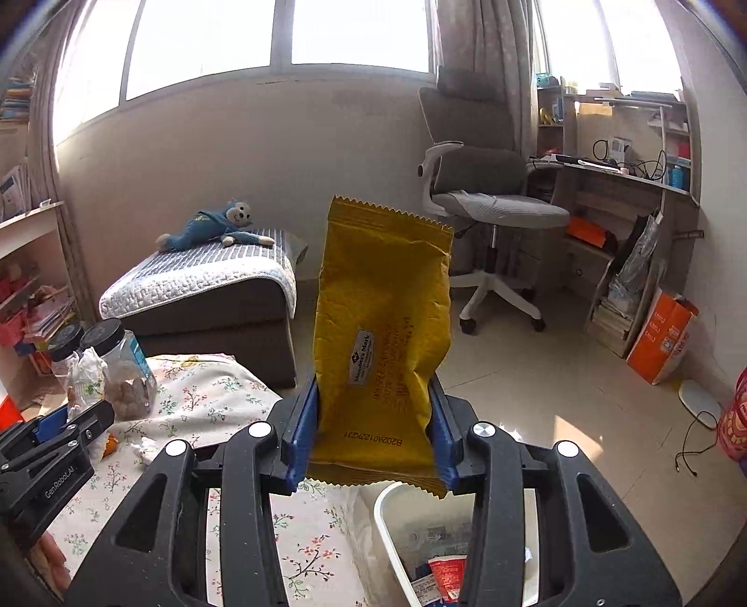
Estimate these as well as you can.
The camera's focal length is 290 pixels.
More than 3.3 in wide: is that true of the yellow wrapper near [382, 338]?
No.
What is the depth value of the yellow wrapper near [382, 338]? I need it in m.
About 0.109 m.
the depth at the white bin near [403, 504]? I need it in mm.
About 298 mm.
